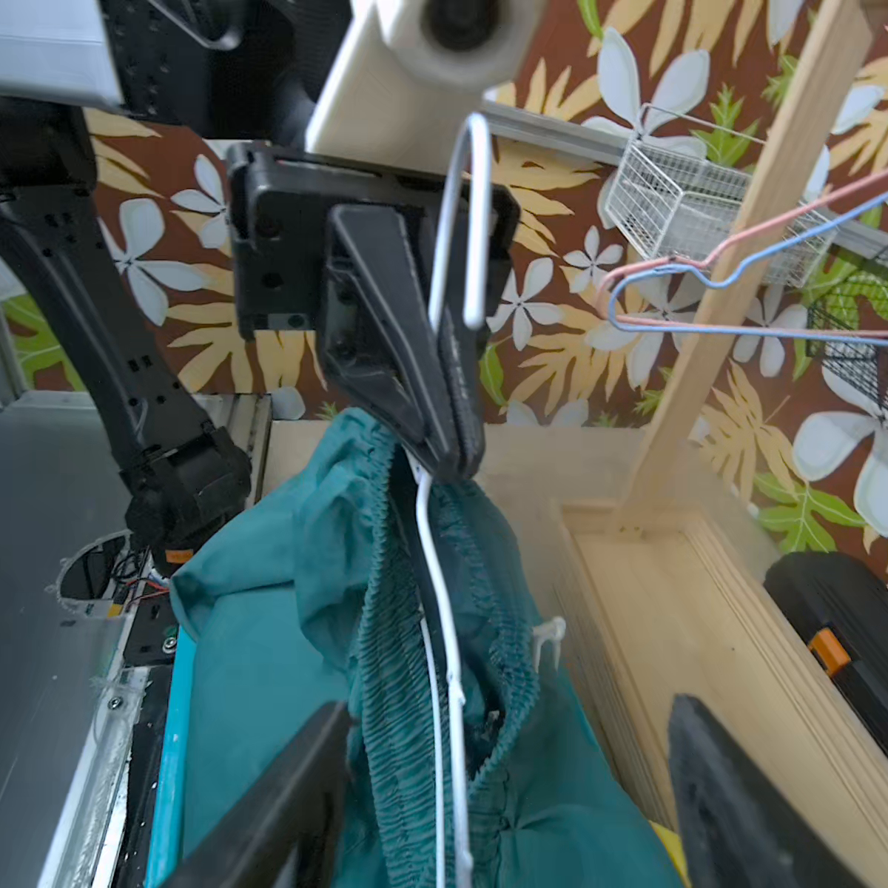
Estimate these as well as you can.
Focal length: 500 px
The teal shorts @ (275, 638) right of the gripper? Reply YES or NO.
NO

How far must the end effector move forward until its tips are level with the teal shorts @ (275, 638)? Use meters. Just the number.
0.162

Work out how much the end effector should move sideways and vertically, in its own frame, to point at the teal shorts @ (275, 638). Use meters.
left 0.145, down 0.151

